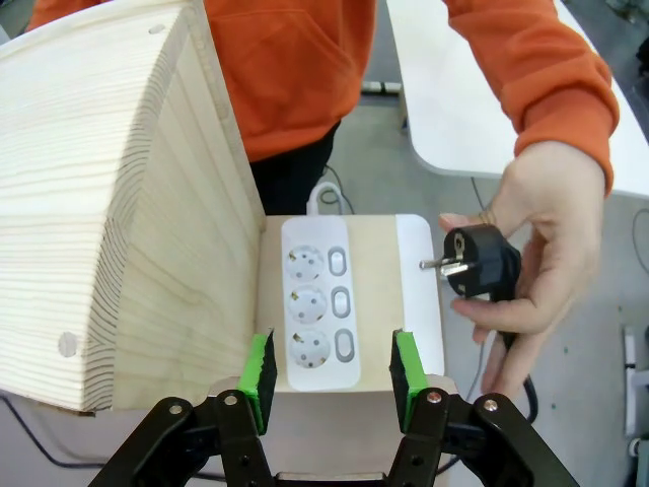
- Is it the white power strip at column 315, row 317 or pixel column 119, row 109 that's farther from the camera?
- I'd go with the white power strip at column 315, row 317.
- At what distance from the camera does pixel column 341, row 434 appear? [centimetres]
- Approximately 38.6 cm.
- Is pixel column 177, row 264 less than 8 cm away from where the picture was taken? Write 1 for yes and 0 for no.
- 0
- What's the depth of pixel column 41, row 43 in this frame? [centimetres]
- 14.4 cm or so.
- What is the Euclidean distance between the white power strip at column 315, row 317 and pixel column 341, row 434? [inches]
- About 6.1 in apart.
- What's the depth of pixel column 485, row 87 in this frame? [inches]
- The camera is 23.7 in from pixel column 485, row 87.
